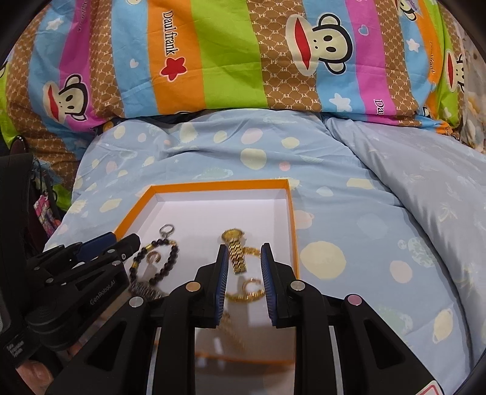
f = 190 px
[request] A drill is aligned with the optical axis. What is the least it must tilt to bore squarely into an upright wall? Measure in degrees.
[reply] ~36°.
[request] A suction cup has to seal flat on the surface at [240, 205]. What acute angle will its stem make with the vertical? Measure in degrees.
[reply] ~1°.
